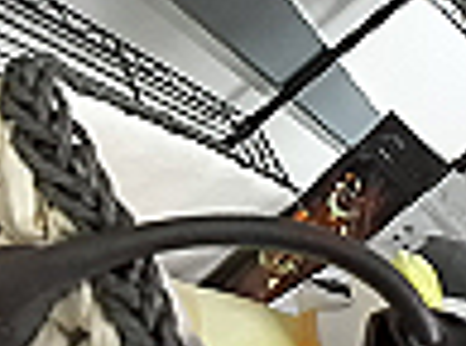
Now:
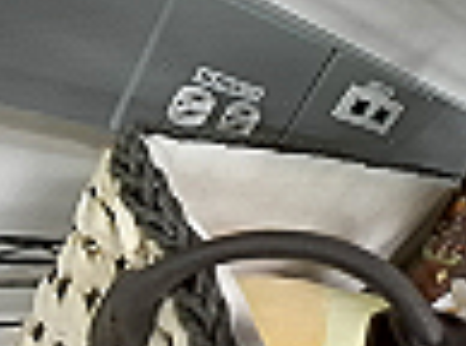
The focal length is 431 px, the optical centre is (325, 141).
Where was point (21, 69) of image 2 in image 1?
out of view
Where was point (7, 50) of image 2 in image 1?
out of view
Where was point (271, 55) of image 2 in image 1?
out of view
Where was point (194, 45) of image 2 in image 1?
out of view
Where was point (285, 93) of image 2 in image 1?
out of view
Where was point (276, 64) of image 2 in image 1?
out of view
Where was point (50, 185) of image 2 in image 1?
out of view
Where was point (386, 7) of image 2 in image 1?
out of view
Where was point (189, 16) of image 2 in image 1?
out of view
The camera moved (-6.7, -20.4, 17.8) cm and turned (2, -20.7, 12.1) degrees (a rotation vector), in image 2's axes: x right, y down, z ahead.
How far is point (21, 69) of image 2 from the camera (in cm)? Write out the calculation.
Match in image 1: out of view, so can't triangulate
Estimated depth ≈ 24.9 cm
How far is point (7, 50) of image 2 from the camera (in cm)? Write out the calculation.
Match in image 1: out of view, so can't triangulate
Estimated depth ≈ 24.1 cm
